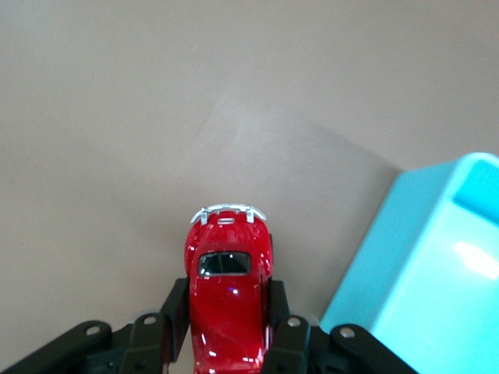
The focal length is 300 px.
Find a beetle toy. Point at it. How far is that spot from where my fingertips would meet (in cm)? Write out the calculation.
Where the fingertips would meet: at (231, 297), depth ≈ 16.4 cm
Beetle toy: at (229, 293), depth ≈ 13.3 cm
Forward = object depth - fingertip depth = 13.3 - 16.4 = -3.1 cm
Right of the fingertips ≈ 0.1 cm
Down from the fingertips ≈ -1.3 cm
Distance = √(forward² + right² + down²) = √((-3.1)² + 0.1² + (-1.3)²) = 3.4 cm
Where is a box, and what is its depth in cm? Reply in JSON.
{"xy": [437, 264], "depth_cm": 31.0}
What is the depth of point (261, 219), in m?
0.171
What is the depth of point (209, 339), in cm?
13.5
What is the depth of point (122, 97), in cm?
29.8
